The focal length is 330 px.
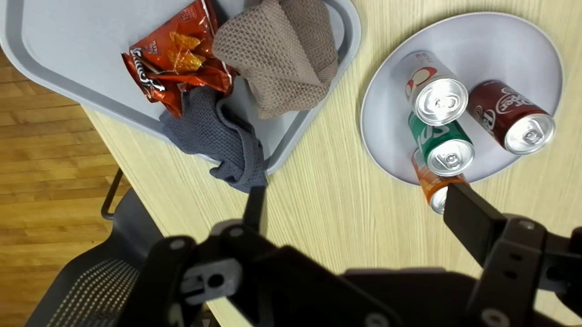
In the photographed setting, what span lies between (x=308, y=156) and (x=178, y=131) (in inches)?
7.89

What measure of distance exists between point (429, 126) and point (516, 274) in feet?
1.174

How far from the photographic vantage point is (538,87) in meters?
0.444

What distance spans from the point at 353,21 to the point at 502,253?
0.363 m

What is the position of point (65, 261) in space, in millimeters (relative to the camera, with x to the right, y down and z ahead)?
(-1297, 577, 1882)

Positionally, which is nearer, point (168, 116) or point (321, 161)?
point (168, 116)

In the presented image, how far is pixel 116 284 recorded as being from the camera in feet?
3.164

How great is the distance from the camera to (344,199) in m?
0.580

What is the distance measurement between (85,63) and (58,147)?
1.222m

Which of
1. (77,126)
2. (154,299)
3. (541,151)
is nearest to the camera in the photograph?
(154,299)

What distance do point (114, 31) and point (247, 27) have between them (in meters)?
0.215

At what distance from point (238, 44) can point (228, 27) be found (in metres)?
0.020

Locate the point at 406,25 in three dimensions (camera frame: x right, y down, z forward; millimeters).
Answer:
(140, -168, 415)

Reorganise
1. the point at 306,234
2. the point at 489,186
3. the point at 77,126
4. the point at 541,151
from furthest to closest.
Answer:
the point at 77,126, the point at 306,234, the point at 489,186, the point at 541,151

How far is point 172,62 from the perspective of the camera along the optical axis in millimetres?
400

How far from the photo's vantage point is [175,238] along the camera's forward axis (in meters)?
0.109

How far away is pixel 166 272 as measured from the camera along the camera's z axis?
0.303 feet

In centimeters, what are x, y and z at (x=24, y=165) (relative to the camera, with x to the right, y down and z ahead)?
(-121.9, 2.9, 150.3)

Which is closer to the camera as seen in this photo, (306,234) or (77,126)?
(306,234)

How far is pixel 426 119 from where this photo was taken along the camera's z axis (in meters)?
0.369

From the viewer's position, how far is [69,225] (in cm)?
171.3

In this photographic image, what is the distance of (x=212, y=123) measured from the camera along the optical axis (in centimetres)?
41.5

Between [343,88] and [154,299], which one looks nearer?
[154,299]
